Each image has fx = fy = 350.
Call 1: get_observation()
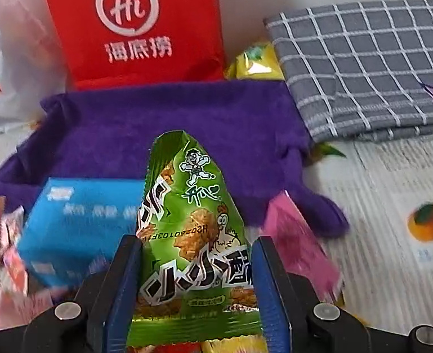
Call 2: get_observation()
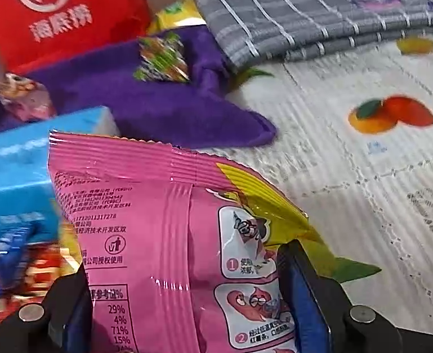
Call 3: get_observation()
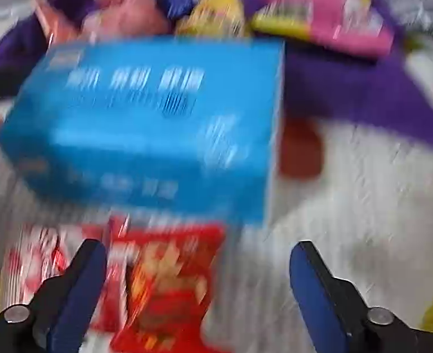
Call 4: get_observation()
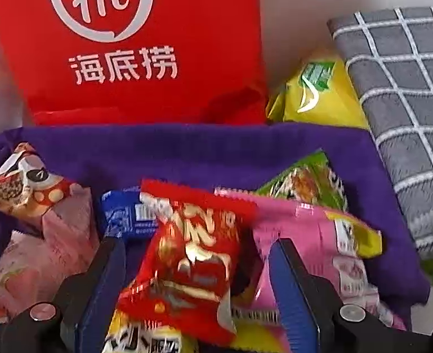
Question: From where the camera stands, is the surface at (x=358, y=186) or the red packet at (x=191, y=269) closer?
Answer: the red packet at (x=191, y=269)

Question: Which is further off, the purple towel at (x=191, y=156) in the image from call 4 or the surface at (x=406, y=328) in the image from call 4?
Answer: the purple towel at (x=191, y=156) in the image from call 4

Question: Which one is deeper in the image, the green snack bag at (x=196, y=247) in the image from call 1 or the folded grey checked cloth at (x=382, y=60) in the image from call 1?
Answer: the folded grey checked cloth

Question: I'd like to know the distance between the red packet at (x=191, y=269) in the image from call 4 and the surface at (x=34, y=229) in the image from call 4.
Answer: 140 mm

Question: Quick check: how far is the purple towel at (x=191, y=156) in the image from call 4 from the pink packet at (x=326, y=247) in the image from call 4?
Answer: 162 mm

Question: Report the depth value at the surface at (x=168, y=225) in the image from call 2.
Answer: 94 mm

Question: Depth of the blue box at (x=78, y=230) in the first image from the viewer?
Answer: 258 mm

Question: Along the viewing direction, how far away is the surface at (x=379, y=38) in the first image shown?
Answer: 450 mm

